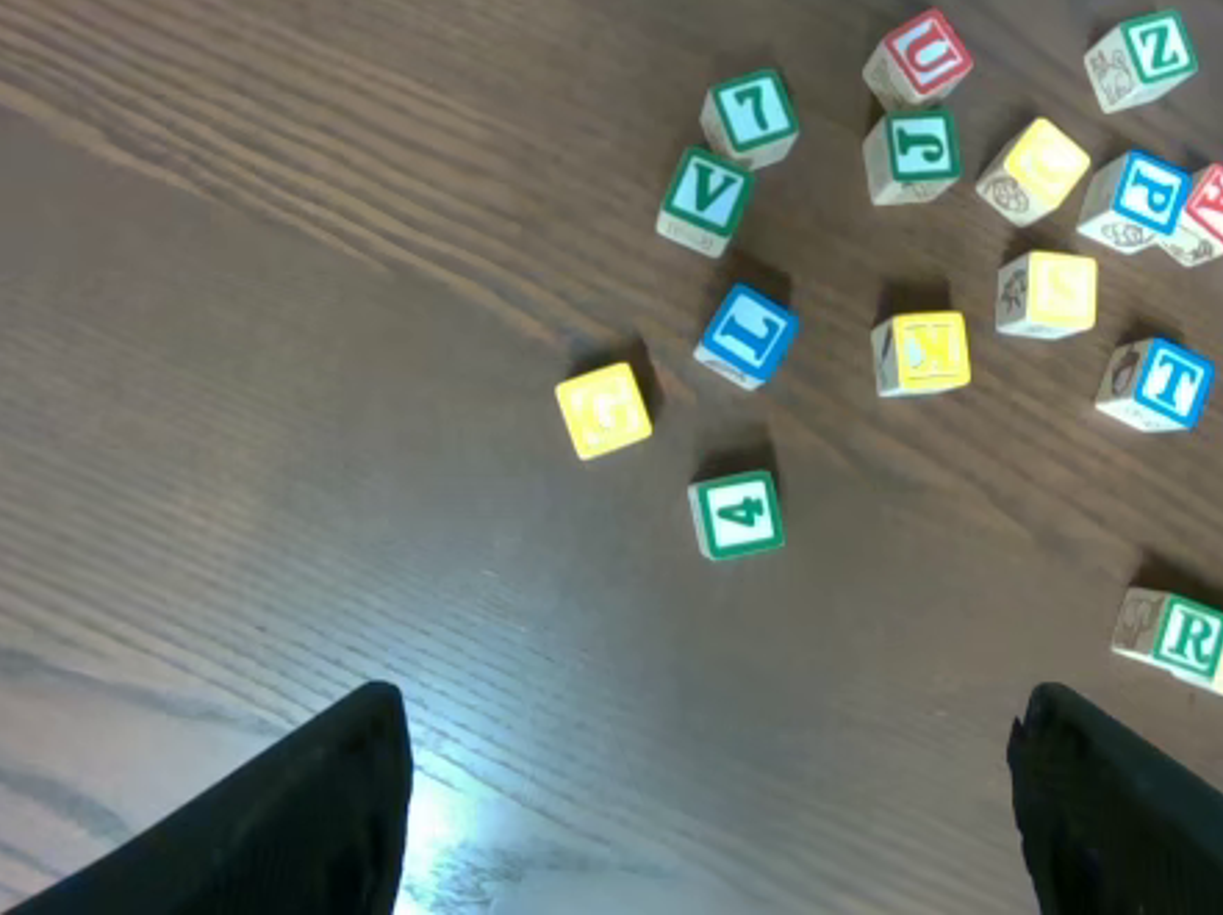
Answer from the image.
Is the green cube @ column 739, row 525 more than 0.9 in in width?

yes

